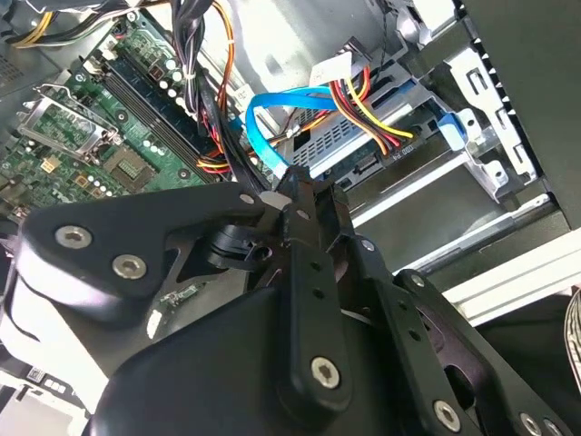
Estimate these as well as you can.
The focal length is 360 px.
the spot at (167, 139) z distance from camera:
32.4cm
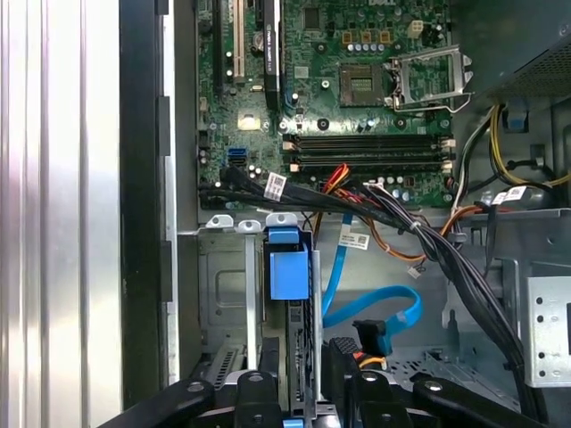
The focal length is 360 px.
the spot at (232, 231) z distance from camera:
20.7cm
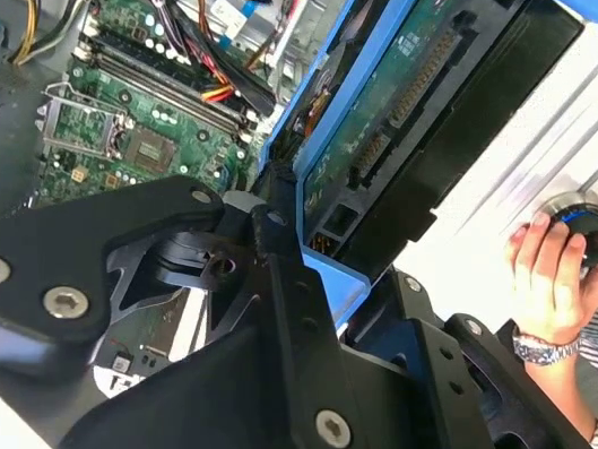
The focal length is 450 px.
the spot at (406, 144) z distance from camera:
11.3cm
